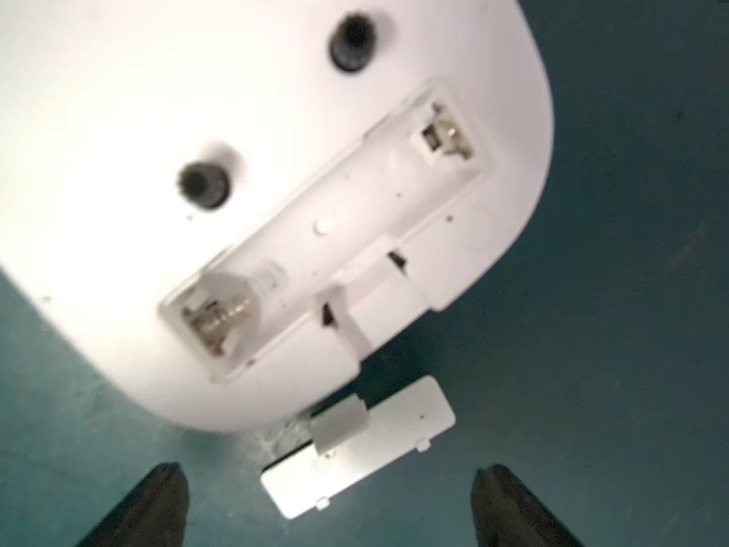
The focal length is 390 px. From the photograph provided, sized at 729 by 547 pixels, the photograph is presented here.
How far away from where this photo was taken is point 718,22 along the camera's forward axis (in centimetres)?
11.4

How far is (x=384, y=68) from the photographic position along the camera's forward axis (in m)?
0.07

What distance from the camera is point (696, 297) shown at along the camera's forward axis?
5.34 inches

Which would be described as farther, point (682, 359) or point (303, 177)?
point (682, 359)

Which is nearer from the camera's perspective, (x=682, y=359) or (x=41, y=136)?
(x=41, y=136)

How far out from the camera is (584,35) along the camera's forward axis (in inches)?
4.32

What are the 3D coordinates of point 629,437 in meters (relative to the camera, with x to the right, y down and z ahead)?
(0.090, 0.052, 0.148)

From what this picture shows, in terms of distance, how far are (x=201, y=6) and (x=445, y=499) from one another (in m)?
0.14

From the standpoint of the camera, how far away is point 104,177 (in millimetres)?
67

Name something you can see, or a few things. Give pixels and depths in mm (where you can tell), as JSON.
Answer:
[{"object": "alarm", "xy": [174, 136], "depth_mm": 68}, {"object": "loose cover", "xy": [392, 433]}]

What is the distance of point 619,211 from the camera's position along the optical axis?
124 mm

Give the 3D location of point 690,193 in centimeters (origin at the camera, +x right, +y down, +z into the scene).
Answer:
(9.4, -2.2, 12.6)

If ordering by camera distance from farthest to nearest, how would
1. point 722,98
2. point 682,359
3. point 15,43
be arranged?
point 682,359
point 722,98
point 15,43

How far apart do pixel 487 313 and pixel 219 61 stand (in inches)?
3.91

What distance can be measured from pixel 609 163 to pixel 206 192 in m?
0.11

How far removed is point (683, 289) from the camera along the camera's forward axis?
134 millimetres

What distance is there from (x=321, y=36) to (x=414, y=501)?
5.33 inches

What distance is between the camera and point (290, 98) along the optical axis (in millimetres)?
72
